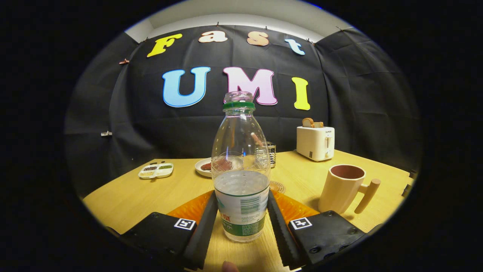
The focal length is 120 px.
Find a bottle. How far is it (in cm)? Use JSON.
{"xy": [240, 159], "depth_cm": 10.2}
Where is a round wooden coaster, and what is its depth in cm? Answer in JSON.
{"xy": [277, 186], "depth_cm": 30.4}
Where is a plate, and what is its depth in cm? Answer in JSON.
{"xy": [205, 173], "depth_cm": 39.5}
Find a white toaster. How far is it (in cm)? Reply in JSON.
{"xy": [316, 139], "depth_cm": 45.8}
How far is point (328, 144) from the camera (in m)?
0.445
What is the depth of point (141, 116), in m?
0.541
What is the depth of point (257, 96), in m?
0.699
